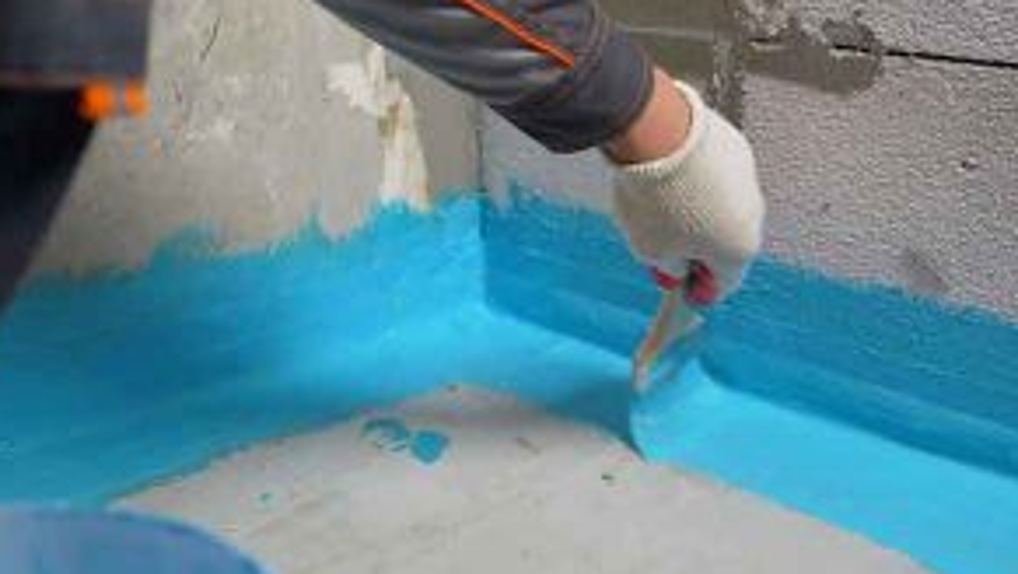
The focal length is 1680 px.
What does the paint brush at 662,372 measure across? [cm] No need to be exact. 5 centimeters.
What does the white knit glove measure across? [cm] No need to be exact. 10 centimeters.
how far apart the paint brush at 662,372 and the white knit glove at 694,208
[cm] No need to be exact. 21 centimeters.
